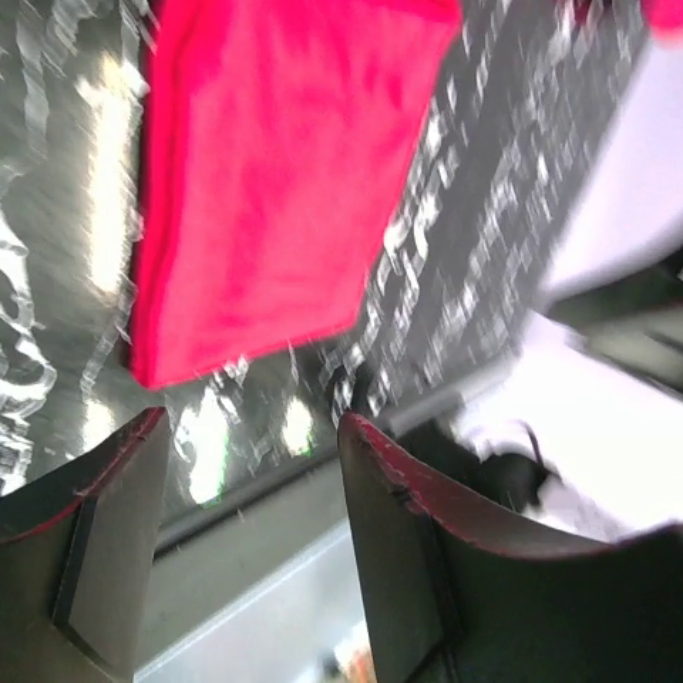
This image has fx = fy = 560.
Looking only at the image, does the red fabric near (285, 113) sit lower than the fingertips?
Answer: No.
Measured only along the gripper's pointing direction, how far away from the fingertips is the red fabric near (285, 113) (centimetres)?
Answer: 16.9 centimetres more.
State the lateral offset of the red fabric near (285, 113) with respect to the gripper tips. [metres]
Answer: From here, 0.012 metres to the right.
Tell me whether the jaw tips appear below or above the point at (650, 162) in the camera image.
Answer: In the camera image, the jaw tips are below the point at (650, 162).
